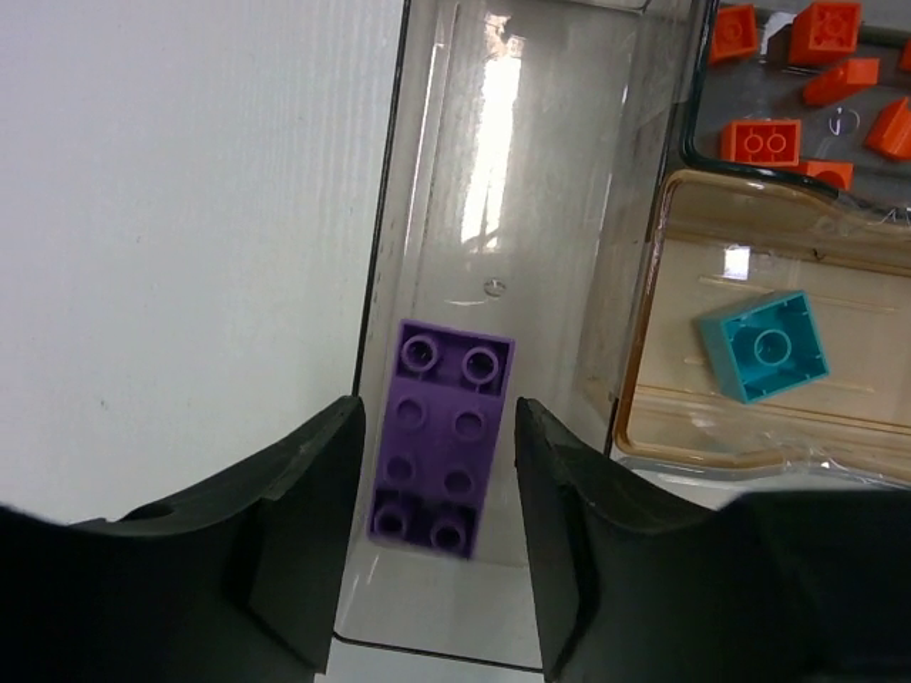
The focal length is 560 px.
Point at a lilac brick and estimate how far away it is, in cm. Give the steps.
Pixel: (447, 390)
Edge pixels: (418, 543), (458, 332)
Size in pixels = √((458 − 418)² + (543 − 332)²) = 215 px
True size ≈ 5.8 cm
Depth = focal length × true size / size in pixels = 560 × 5.8 / 215 = 15.1 cm
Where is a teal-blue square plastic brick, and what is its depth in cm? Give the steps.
Pixel: (763, 347)
Edge pixels: (749, 301), (779, 391)
Size in pixels = √((779 − 749)² + (391 − 301)²) = 95 px
True size ≈ 3.4 cm
Depth = focal length × true size / size in pixels = 560 × 3.4 / 95 = 20.0 cm
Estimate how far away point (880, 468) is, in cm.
17.6
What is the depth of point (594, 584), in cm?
6.4
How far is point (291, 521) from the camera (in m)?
0.088
